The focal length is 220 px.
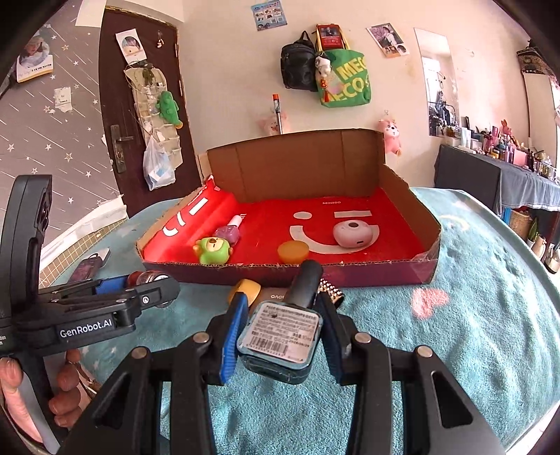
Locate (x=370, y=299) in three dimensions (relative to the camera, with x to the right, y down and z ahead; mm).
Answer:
(89, 55, 194)

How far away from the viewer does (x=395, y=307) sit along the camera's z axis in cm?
17.8

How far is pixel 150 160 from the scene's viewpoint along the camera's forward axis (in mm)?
957

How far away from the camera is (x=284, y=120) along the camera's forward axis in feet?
3.949

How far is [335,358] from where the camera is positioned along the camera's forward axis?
0.073m

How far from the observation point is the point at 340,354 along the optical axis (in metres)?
0.071

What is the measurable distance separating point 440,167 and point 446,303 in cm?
151.2

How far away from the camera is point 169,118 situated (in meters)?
1.038

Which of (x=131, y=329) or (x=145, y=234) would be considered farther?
(x=145, y=234)

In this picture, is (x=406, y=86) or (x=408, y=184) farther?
(x=408, y=184)

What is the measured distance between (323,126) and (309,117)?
0.111 metres

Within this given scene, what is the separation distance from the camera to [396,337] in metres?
0.151

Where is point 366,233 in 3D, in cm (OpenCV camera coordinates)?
(11.0, -1.2, 25.8)

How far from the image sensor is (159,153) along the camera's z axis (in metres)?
0.978

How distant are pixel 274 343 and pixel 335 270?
0.388 feet

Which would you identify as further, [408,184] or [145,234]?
[408,184]

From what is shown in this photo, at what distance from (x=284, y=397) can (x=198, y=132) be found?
1.682 metres

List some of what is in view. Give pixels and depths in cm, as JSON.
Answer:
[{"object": "square bottle", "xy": [280, 338], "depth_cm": 8.6}]
